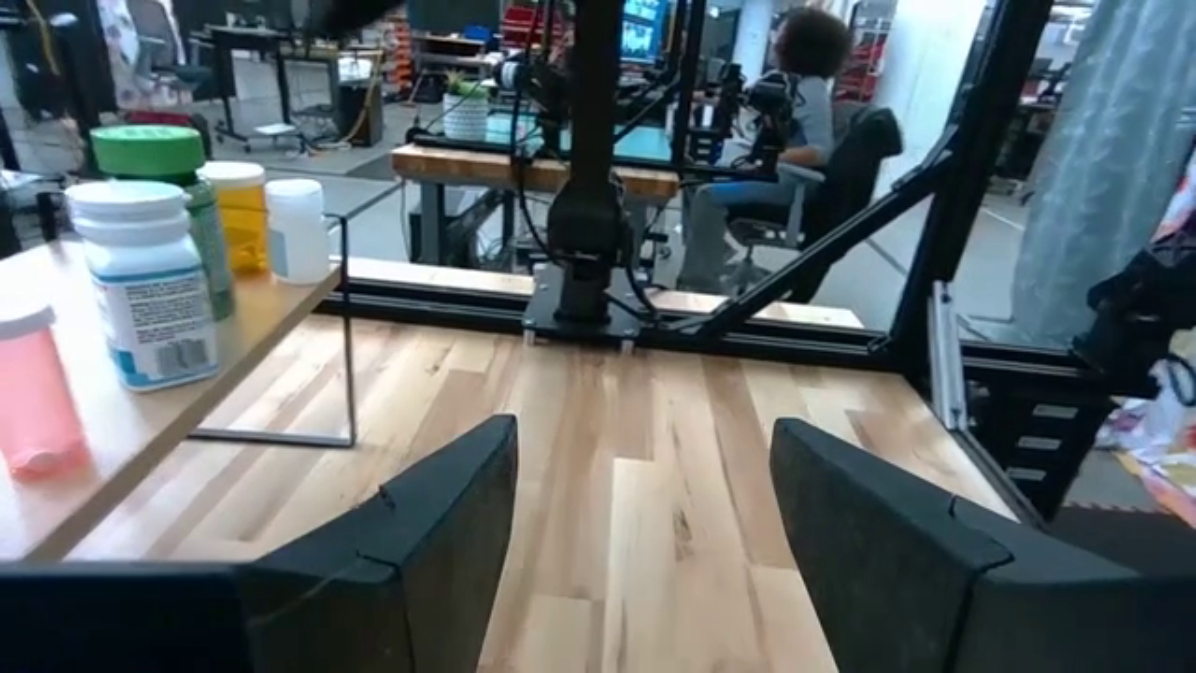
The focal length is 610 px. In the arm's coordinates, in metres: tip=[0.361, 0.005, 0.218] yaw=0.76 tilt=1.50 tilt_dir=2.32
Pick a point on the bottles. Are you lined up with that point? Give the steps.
Bottles: at (139, 281)
Going straight down, the gripper lands: below the picture
Gap right in the picture ≈ -0.200 m
Gap up in the picture ≈ 0.146 m
Picture right, in the arm's axes = (cos(yaw), sin(yaw)) = (cos(0.76), sin(0.76)) = (0.725, 0.689)
Picture up, in the arm's axes = (-sin(yaw), cos(yaw)) = (-0.689, 0.725)
Move = gap right × picture right + gap up × picture up = -0.200 × (0.725, 0.689) + 0.146 × (-0.689, 0.725) = (-0.246, -0.032) m
New position = tip + move = (0.361, 0.005) + (-0.246, -0.032) = (0.115, -0.027) m
Distance to move = √((-0.246)² + (-0.032)²) = 0.248 m
Lined up (within 0.02 m)? 0.248 ≥ 0.02, so no
